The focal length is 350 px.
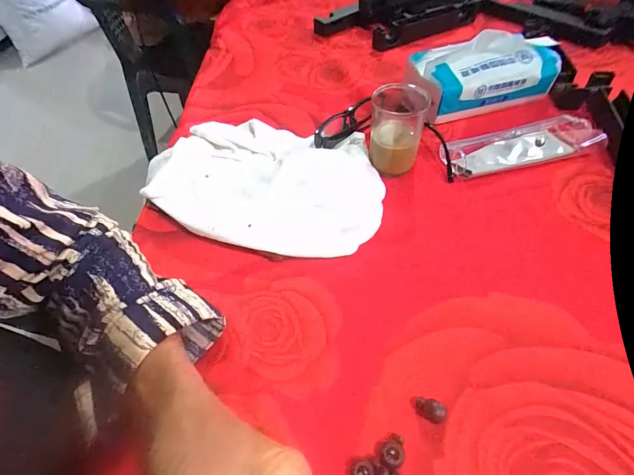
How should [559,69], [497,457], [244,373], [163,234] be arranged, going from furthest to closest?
[559,69], [163,234], [244,373], [497,457]

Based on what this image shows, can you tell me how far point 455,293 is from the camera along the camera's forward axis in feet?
0.938

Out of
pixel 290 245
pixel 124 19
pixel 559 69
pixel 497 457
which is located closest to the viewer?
pixel 497 457

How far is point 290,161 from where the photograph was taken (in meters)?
0.347

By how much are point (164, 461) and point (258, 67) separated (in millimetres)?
523

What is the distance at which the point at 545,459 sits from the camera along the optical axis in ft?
0.703

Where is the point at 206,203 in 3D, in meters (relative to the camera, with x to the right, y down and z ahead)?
(-0.104, -0.032, 0.328)

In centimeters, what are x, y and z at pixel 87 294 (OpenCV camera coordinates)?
(-16.2, 4.0, 24.6)

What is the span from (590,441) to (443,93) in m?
0.332

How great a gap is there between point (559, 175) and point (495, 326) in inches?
7.55

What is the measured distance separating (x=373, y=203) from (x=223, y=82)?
0.325 meters

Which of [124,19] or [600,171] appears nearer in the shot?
[600,171]

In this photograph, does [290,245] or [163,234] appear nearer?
[290,245]

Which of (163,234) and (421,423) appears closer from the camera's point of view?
(421,423)

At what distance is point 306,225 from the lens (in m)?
0.311

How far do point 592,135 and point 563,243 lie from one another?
15.6 cm

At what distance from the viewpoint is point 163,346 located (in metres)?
0.217

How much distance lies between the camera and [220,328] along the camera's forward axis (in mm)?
275

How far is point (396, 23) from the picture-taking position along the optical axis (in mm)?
548

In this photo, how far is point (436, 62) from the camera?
39.0 cm

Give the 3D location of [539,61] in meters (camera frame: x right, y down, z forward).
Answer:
(0.251, -0.199, 0.396)

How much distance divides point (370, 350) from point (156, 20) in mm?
845

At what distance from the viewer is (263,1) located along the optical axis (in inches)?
26.78
